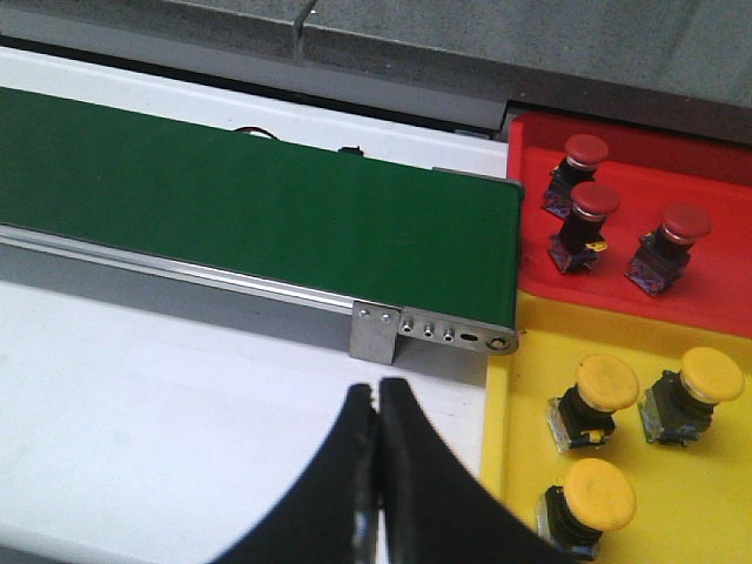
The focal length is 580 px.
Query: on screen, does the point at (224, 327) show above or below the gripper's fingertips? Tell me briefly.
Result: In the picture, the point at (224, 327) is above the gripper's fingertips.
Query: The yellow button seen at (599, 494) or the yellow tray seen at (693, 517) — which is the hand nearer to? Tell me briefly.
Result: My pick is the yellow button.
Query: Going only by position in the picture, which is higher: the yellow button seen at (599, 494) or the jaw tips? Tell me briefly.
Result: The jaw tips are higher in the picture.
